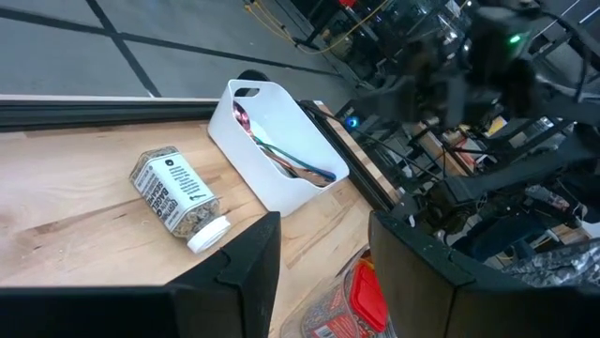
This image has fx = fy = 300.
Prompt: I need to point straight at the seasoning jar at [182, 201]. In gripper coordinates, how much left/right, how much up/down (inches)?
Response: 4.9 inches to the left / 2.7 inches down

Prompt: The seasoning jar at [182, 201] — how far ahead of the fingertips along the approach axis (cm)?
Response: ~16.2 centimeters

